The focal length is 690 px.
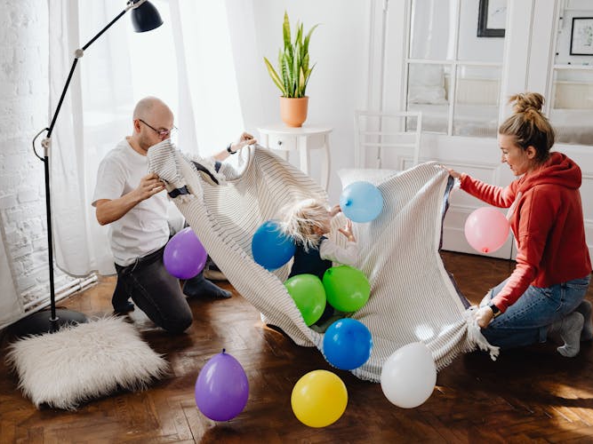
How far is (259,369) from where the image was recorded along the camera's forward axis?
9.13 ft

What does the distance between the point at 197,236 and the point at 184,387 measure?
581 mm

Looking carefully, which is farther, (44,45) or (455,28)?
(455,28)

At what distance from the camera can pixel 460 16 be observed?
4007 mm

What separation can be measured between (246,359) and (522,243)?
1.20 m

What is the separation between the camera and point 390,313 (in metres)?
2.90

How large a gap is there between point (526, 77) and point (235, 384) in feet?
8.49

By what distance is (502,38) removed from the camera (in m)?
3.95

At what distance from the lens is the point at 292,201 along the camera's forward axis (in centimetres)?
300

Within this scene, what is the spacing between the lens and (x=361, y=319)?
9.63 feet

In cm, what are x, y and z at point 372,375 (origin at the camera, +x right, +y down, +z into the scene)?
(29, 59, 264)

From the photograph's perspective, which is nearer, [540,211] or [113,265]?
[540,211]

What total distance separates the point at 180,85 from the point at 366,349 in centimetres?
207

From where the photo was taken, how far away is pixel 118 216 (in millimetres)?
2832

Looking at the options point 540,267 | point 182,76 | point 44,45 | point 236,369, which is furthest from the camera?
point 182,76

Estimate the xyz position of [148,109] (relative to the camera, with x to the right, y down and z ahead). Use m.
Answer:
(-0.64, -0.48, 2.95)

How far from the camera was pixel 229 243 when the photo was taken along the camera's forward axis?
2.63m

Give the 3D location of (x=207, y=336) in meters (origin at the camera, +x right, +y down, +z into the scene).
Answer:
(-0.40, 0.51, 3.08)

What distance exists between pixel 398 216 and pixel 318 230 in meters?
0.35

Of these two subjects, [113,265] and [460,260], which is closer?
[113,265]

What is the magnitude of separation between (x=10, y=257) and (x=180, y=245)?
28.9 inches

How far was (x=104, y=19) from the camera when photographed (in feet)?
11.0

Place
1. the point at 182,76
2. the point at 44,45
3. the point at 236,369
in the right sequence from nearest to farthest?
the point at 236,369 → the point at 44,45 → the point at 182,76
